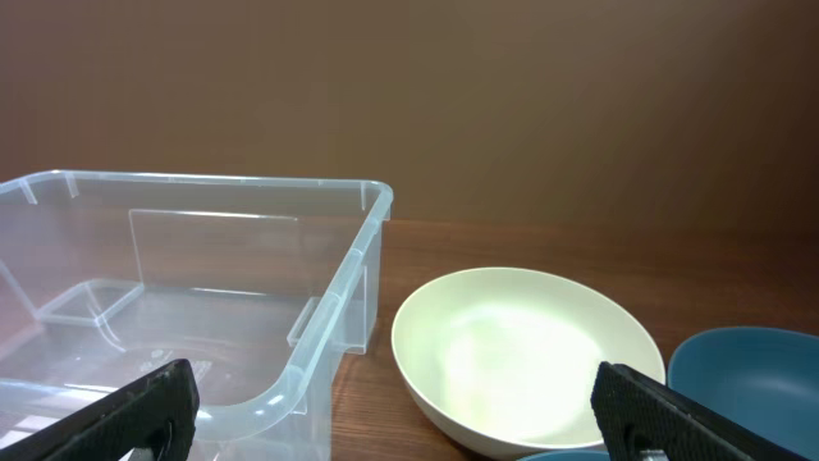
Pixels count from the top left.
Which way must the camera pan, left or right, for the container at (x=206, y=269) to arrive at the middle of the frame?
Left.
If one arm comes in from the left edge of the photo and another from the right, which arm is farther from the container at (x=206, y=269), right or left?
Right.
